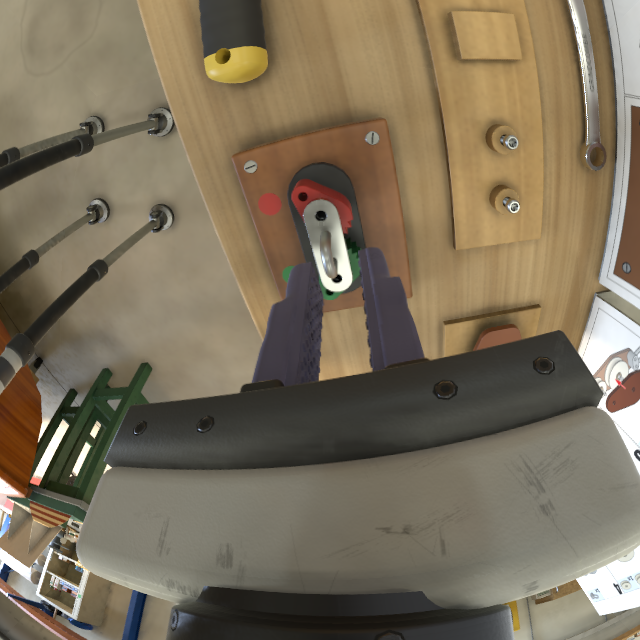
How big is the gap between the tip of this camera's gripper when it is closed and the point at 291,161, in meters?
0.074

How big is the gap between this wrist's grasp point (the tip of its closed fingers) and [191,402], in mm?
96

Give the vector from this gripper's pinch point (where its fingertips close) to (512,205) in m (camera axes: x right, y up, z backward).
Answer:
(0.109, 0.049, -0.020)

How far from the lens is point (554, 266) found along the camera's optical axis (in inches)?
8.54

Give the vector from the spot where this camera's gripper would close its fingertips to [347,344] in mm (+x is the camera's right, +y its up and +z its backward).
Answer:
(14, -41, -122)

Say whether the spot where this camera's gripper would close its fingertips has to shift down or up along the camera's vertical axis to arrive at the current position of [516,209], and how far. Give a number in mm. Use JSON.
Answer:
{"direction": "up", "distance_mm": 46}

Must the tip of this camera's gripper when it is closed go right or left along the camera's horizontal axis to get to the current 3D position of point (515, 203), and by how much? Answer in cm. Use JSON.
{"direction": "right", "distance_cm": 10.9}

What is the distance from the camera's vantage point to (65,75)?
2.244 feet

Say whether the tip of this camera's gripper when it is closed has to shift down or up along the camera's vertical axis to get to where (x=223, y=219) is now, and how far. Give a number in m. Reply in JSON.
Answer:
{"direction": "up", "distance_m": 0.047}

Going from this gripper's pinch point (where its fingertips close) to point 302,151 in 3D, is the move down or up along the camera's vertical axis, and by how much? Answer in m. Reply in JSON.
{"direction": "up", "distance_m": 0.072}

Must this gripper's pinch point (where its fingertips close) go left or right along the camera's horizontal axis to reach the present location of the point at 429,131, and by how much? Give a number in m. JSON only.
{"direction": "right", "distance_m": 0.057}

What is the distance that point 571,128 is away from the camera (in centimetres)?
15.2

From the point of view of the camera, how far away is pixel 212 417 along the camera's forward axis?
0.069m

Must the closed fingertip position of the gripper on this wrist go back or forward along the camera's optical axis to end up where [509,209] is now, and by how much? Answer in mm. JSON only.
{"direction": "forward", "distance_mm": 19}

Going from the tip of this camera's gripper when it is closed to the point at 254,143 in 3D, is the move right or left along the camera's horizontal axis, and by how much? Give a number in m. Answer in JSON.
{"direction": "left", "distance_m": 0.049}

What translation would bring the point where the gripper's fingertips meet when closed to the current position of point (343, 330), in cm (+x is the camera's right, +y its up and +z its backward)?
(1.0, -3.0, -11.4)

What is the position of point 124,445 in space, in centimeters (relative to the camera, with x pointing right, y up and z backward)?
(-4.8, -3.1, -6.8)
